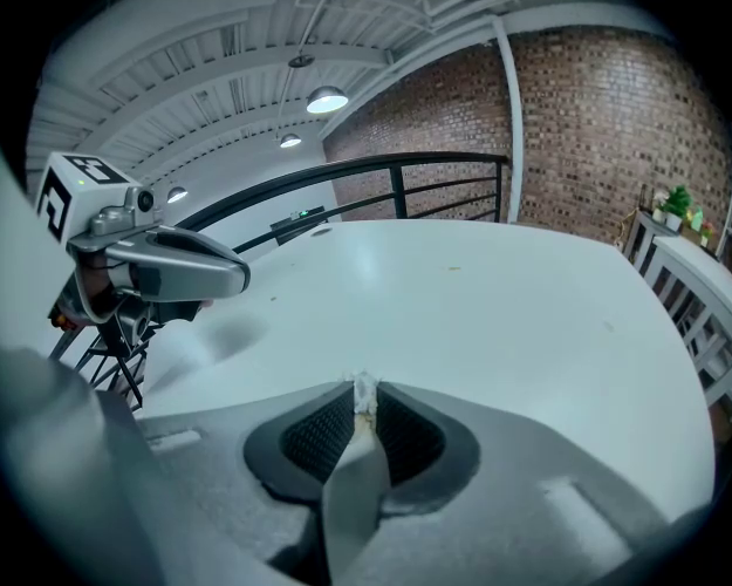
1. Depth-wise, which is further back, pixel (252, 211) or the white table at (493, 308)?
Pixel (252, 211), it's more distant.
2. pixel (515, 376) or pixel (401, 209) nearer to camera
Pixel (515, 376), I think.
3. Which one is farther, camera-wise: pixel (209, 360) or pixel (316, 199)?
Looks like pixel (316, 199).
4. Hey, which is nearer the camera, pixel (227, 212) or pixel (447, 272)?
Pixel (447, 272) sits closer.
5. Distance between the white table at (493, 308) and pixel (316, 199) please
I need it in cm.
666.1 centimetres or so.
